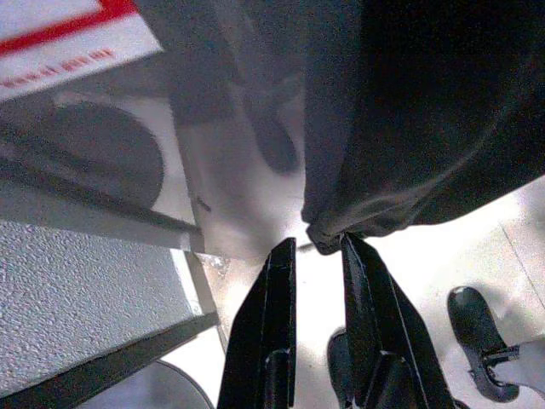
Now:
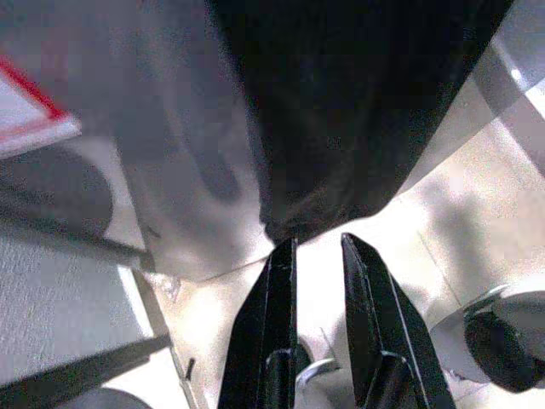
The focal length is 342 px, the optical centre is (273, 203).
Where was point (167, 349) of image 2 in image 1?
[214, 327]
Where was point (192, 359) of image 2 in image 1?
hidden
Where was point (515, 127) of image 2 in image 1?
out of view
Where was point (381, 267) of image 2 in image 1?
on the gripper
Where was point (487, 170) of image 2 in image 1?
out of view
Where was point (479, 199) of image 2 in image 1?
out of view
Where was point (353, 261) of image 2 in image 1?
on the gripper
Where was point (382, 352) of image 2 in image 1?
on the gripper
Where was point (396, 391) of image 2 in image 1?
on the gripper
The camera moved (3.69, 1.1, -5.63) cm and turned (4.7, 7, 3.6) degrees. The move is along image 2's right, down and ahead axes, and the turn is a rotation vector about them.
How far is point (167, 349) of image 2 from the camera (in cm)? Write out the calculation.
In image 1: (214, 327)
Lens distortion: small
Corrected for the turn = (214, 327) rotated by (-4.7, -7, -3.6) degrees = (176, 369)
Shift in y = 369 - 349 = 20 px
Pixels from centre = 369 - 203 = 166 px
Depth = (focal length · move down - pixels from centre · move ahead) / shift = (342 · 1.1 - 166 · (-5.63)) / 20 = (376.2 - (-934.58)) / 20 = 1310.78 / 20 = 65.5 cm
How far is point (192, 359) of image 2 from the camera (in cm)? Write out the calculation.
In image 1: hidden, so can't triangulate
Estimated depth ≈ 66.7 cm
